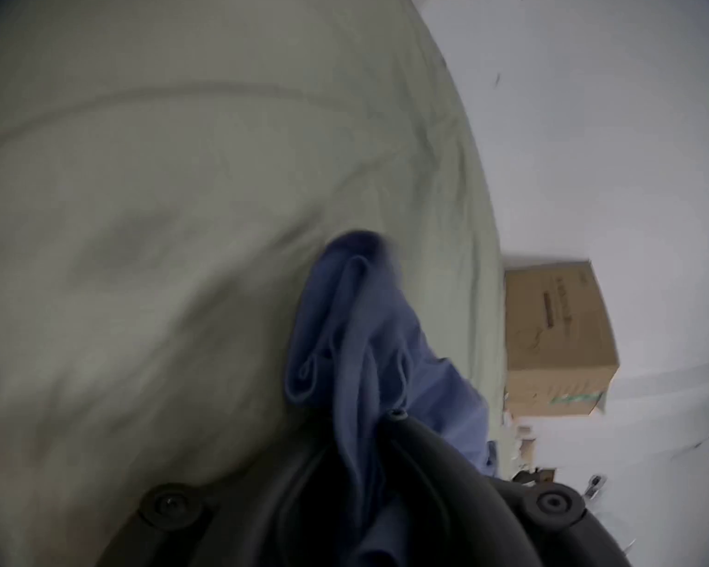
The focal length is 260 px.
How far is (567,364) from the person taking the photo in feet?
2.44

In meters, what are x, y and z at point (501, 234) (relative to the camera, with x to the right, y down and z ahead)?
(0.698, -0.238, 1.114)

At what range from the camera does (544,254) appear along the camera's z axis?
1.08 meters

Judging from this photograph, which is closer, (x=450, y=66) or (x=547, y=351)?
(x=450, y=66)

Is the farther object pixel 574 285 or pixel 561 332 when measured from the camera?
pixel 574 285

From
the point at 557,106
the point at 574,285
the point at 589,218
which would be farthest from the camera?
the point at 574,285

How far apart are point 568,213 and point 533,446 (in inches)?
63.33

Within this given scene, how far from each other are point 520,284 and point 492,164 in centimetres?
59.9

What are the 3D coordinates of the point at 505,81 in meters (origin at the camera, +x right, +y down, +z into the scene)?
(0.528, -0.729, 0.657)

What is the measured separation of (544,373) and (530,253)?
60.9 centimetres

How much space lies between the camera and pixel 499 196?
994mm

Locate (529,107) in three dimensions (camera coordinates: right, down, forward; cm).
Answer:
(63.3, -65.5, 68.2)

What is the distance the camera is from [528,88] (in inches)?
24.96

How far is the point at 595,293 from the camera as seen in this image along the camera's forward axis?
0.87 metres

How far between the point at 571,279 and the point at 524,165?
23.73 inches

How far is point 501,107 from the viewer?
73.3 cm

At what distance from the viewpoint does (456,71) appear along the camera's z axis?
70.1cm

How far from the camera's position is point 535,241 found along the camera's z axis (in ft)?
3.48

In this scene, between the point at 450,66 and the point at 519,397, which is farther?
the point at 519,397

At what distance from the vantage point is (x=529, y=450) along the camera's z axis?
135.6 cm

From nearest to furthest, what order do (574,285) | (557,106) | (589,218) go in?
(557,106)
(589,218)
(574,285)

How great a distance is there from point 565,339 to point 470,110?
0.97 meters

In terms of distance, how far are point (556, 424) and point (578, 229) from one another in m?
2.42
